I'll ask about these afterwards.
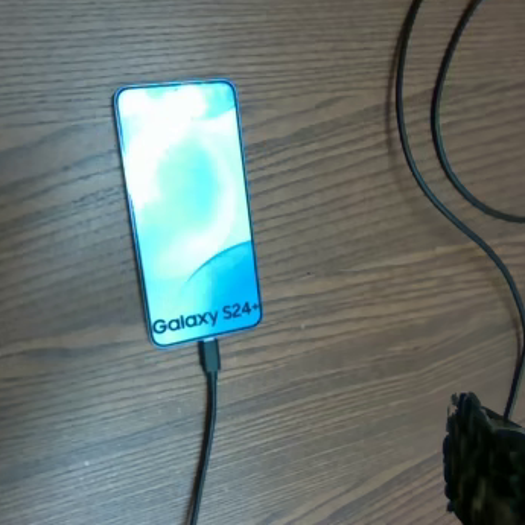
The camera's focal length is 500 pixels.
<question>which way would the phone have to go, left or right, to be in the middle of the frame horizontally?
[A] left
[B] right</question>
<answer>[B] right</answer>
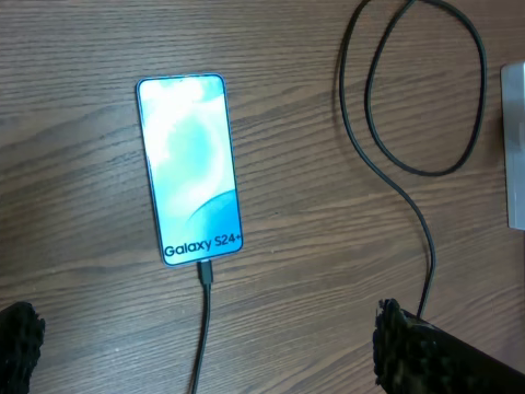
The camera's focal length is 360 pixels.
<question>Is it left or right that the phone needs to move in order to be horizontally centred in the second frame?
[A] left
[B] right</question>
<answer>[B] right</answer>
